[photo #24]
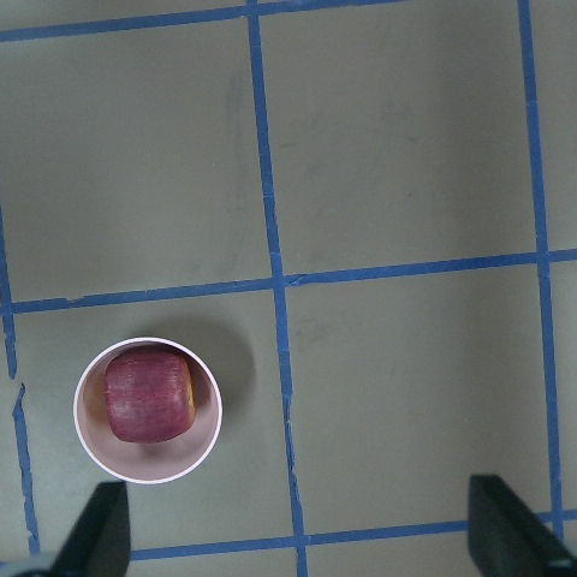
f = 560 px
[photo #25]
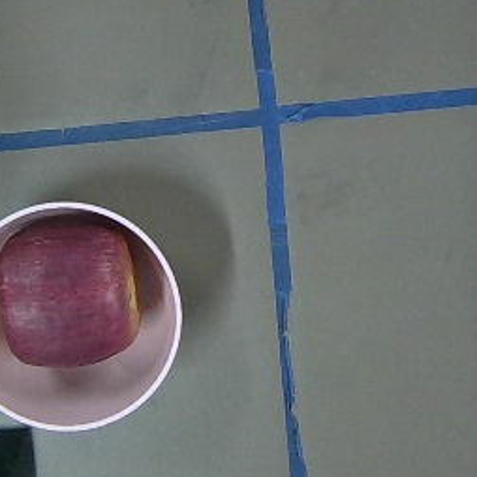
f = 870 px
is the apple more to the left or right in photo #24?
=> left
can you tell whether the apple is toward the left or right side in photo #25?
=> left
